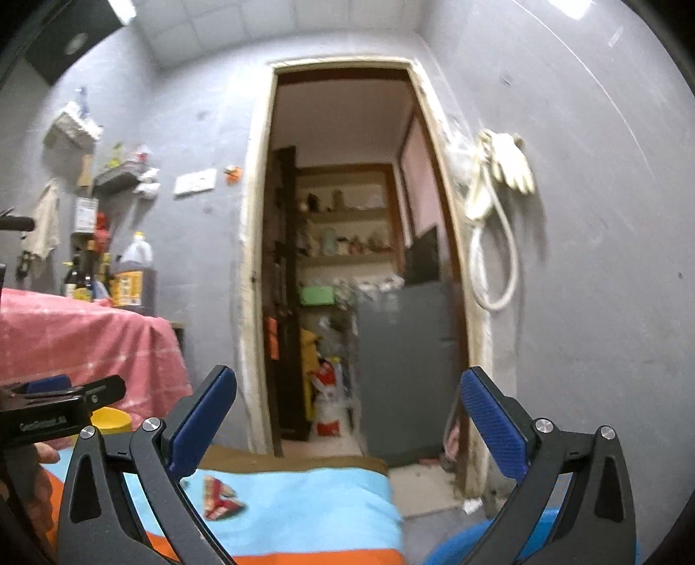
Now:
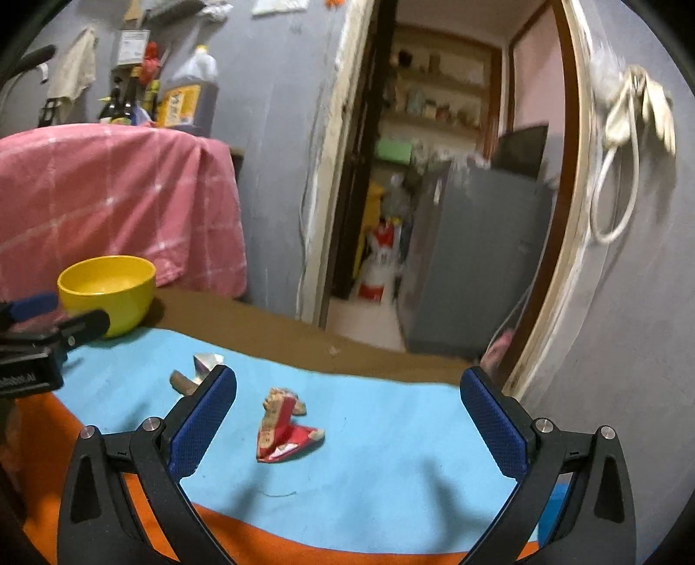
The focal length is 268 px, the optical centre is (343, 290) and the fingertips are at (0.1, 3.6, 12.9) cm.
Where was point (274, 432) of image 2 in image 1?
[211, 501]
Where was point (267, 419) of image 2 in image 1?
[206, 492]
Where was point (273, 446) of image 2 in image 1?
[212, 510]
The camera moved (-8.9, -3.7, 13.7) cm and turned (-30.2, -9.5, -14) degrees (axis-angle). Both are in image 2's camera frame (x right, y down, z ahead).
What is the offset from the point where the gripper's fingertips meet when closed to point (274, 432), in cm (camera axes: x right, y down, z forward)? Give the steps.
Match in image 1: (211, 501)
Lens distortion: too large to triangulate
Depth by eye ≈ 15.4 cm
Right of the camera ≈ -4.6 cm
Down from the camera ≈ 9.4 cm
From the fingertips = (right, down, depth) − fingertips = (-4.6, 9.4, 15.4) − (0.1, 3.6, 12.9) = (-4.7, 5.8, 2.5) cm
Would closing now pinch that exact spot? no
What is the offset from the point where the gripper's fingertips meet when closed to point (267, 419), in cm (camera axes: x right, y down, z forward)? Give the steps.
Match in image 1: (206, 492)
Lens distortion: too large to triangulate
Depth by eye ≈ 15.5 cm
Right of the camera ≈ -5.0 cm
Down from the camera ≈ 8.5 cm
From the fingertips = (right, down, depth) − fingertips = (-5.0, 8.5, 15.5) − (0.1, 3.6, 12.9) = (-5.1, 4.9, 2.6) cm
Would closing now pinch that exact spot? no
